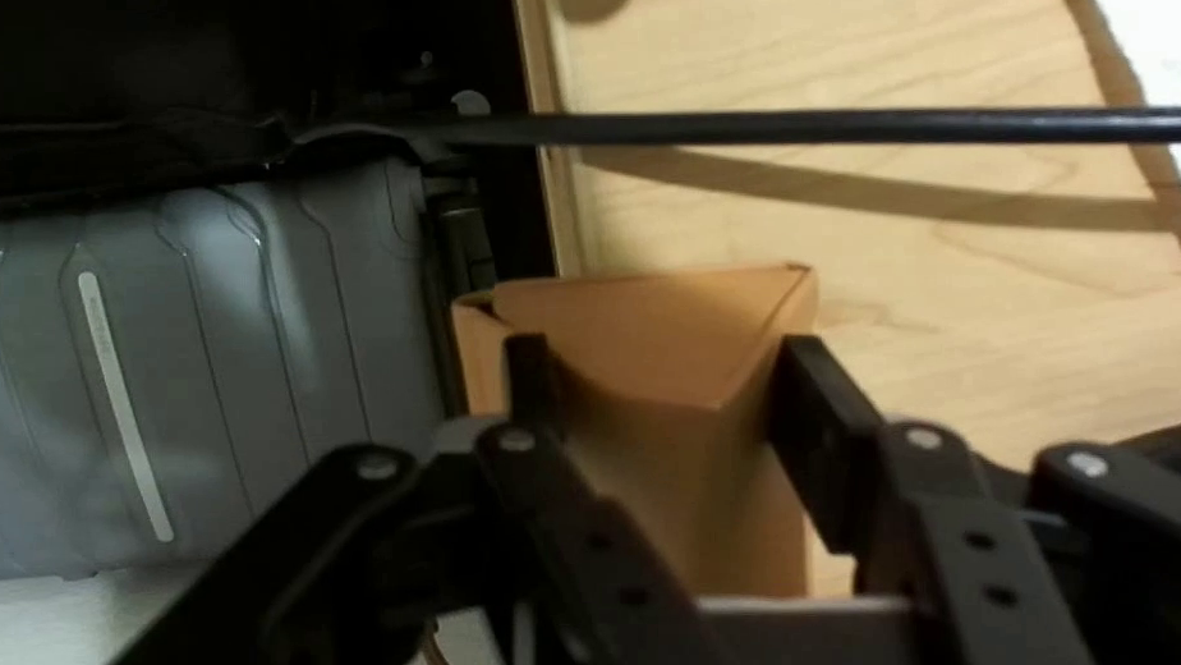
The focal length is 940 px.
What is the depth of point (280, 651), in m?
0.089
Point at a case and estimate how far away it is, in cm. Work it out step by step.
Pixel: (122, 356)
Endpoints: (121, 204), (158, 561)
Size in pixels = √((158 − 121)² + (561 − 204)²) = 359 px
True size ≈ 32.5 cm
Depth = focal length × true size ÷ size in pixels = 940 × 32.5 ÷ 359 = 85.1 cm
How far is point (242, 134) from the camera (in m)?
0.701
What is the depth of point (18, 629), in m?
0.887
